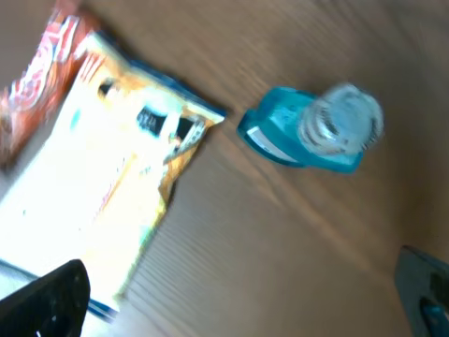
**Which way, right or left in the camera view, would the packet at (x=82, y=206) need to slide to close the horizontal gap with the bottle at (x=305, y=130)?**
right

**The bottle at (x=305, y=130) sits toward which compass direction, east or west, if this photo was taken with the camera level and looking north?**
east

**If the arm jogs its gripper a bit to the right in the camera image, does that move it toward or away from the packet at (x=82, y=206)?**
away from

